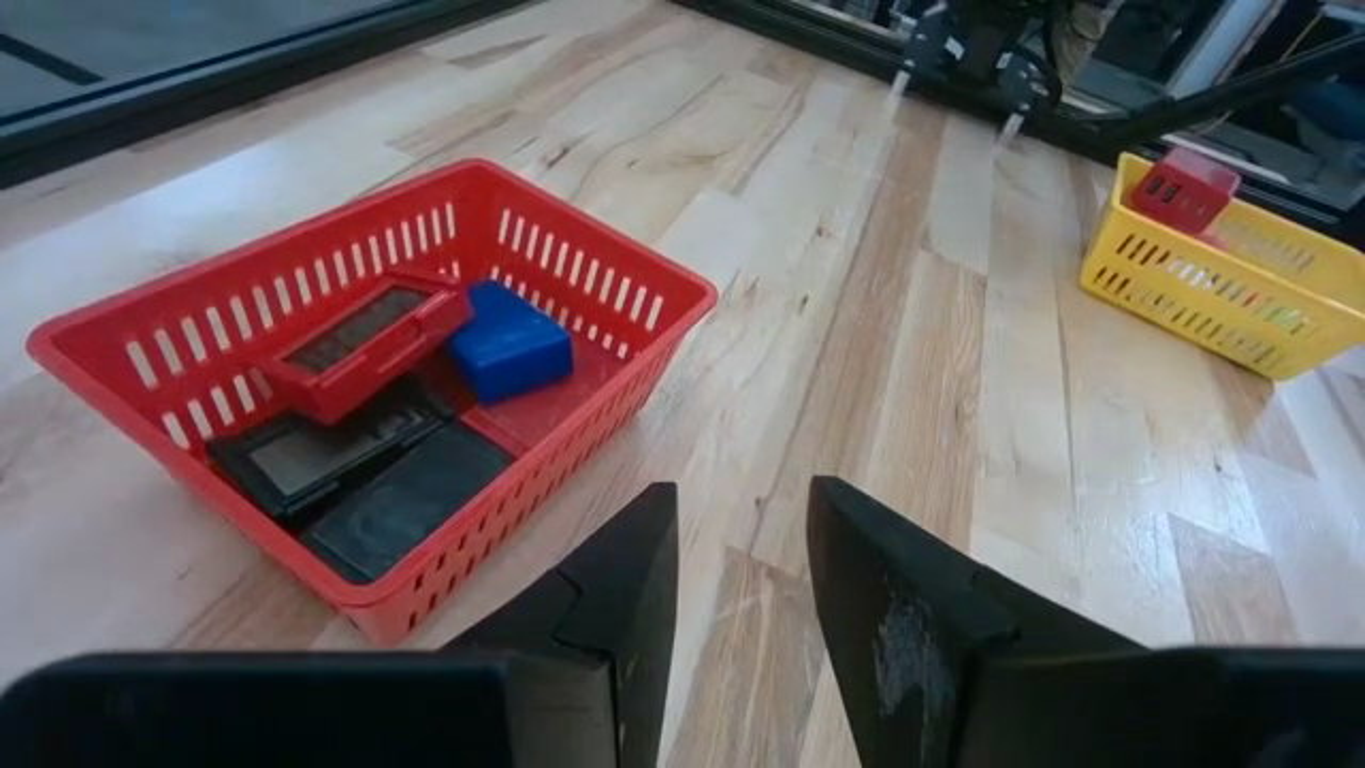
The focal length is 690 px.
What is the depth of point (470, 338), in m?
0.232
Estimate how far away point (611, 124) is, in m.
0.446
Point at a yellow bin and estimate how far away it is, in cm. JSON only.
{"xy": [1216, 265], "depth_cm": 38.1}
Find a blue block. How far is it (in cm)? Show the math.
Location: (508, 344)
Edge pixels: (455, 358), (551, 317)
Size in pixels = sqrt((551 - 455)^2 + (358 - 317)^2) = 104 px
Real size ≈ 3.6 cm
Depth = focal length * real size / size in pixels = 690 * 3.6 / 104 = 23.9 cm
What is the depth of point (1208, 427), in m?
0.355
